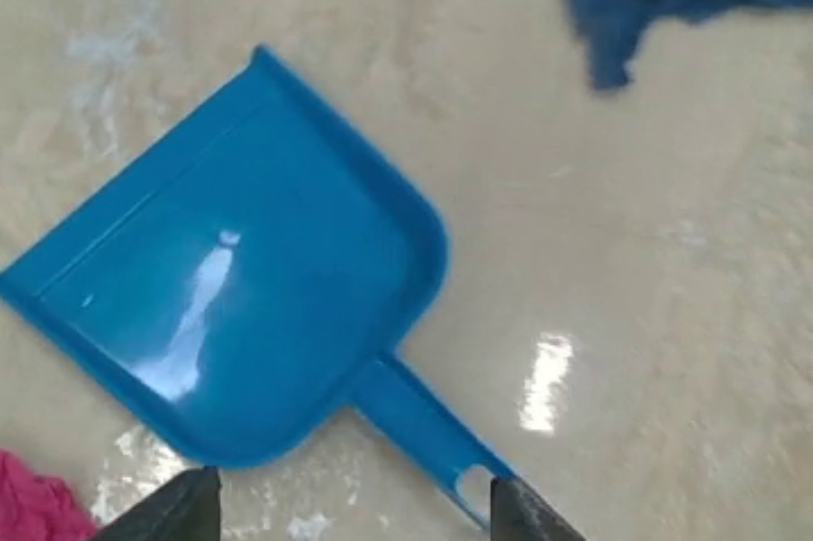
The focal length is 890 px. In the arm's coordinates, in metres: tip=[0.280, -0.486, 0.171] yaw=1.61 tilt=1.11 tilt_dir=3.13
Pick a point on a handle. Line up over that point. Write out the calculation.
Handle: pixel (398, 405)
Spot straight below the gripper: (321, 539)
Gap right in the picture ~ 0.023 m
Gap up in the picture ~ 0.040 m
Picture right, in the arm's axes = (cos(yaw), sin(yaw)) = (cos(1.61), sin(1.61)) = (-0.039, 0.999)
Picture up, in the arm's axes = (-sin(yaw), cos(yaw)) = (-0.999, -0.039)
Move = gap right * picture right + gap up * picture up = 0.023 * (-0.039, 0.999) + 0.040 * (-0.999, -0.039) = (-0.041, 0.021) m
New position = tip + move = (0.280, -0.486) + (-0.041, 0.021) = (0.239, -0.465) m
Length of the move = sqrt((-0.041)**2 + 0.021**2) = 0.046 m
Already lined up (within 0.02 m)? 0.046 >= 0.02, so no
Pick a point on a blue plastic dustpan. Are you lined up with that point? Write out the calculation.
Blue plastic dustpan: pixel (241, 283)
Spot straight below the gripper: (321, 539)
Gap right in the picture ~ -0.030 m
Gap up in the picture ~ 0.085 m
Picture right, in the arm's axes = (cos(yaw), sin(yaw)) = (cos(1.61), sin(1.61)) = (-0.039, 0.999)
Picture up, in the arm's axes = (-sin(yaw), cos(yaw)) = (-0.999, -0.039)
Move = gap right * picture right + gap up * picture up = -0.030 * (-0.039, 0.999) + 0.085 * (-0.999, -0.039) = (-0.084, -0.033) m
New position = tip + move = (0.280, -0.486) + (-0.084, -0.033) = (0.196, -0.519) m
Length of the move = sqrt((-0.084)**2 + (-0.033)**2) = 0.090 m
Lined up (within 0.02 m)? 0.090 >= 0.02, so no
